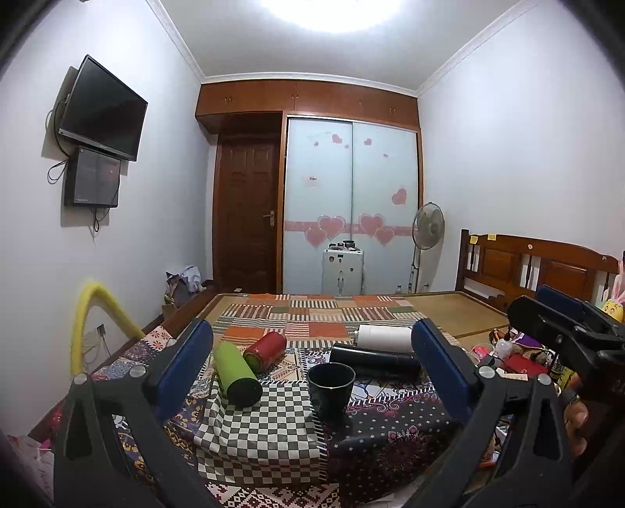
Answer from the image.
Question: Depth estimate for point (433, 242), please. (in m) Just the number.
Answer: 2.025

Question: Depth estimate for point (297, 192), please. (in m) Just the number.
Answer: 2.398

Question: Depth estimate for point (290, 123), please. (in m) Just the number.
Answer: 2.297

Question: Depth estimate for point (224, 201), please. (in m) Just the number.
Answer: 2.905

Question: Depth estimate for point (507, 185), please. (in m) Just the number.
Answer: 1.191

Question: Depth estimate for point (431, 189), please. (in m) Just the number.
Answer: 2.266

